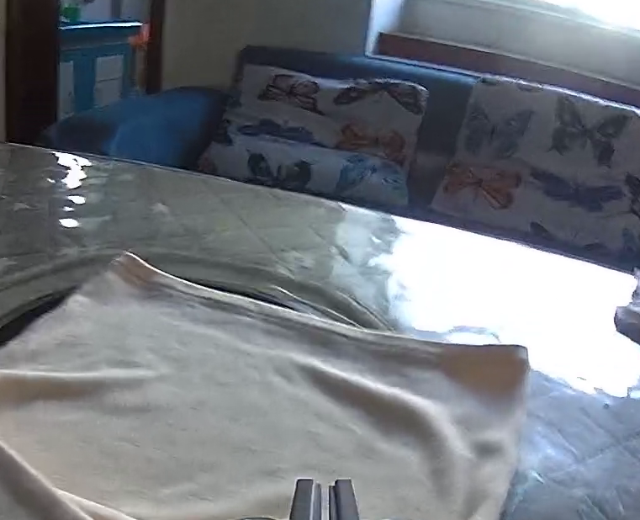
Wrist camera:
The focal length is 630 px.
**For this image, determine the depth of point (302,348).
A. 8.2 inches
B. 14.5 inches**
B

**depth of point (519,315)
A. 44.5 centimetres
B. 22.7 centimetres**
A

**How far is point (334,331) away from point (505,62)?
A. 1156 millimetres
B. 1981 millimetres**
B

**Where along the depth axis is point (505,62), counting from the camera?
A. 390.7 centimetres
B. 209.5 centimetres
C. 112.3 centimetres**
B

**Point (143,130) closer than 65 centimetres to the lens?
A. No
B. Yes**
A

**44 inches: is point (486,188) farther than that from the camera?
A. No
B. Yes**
B

